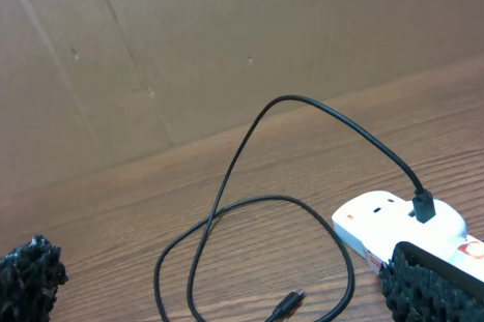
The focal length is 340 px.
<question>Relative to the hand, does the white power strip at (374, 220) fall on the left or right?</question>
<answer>Confirmed: right.</answer>
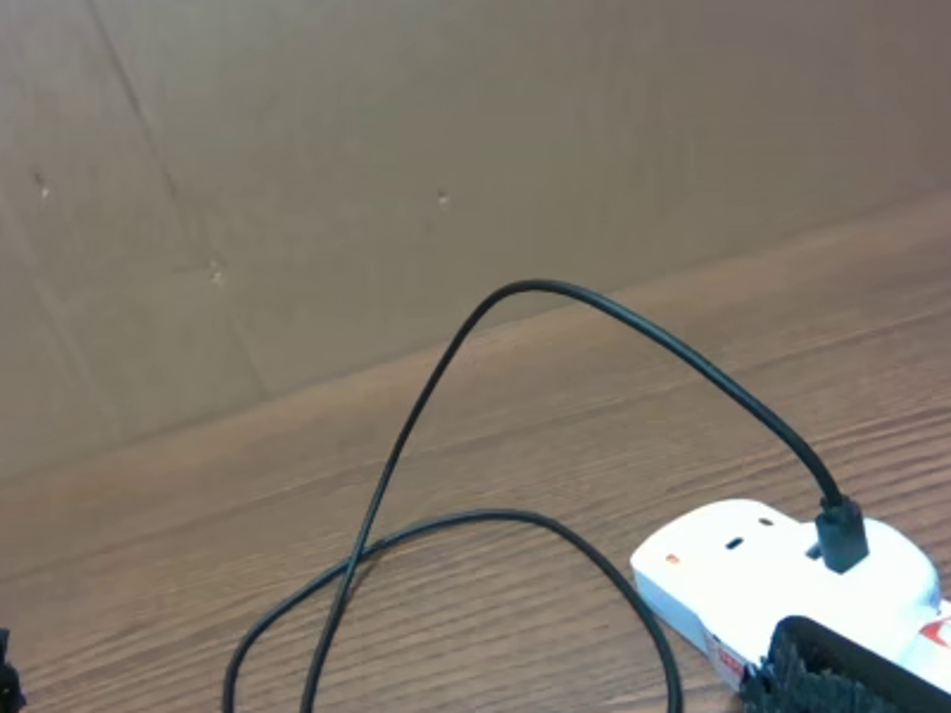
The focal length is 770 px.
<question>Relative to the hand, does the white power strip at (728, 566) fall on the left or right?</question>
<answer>Confirmed: right.</answer>
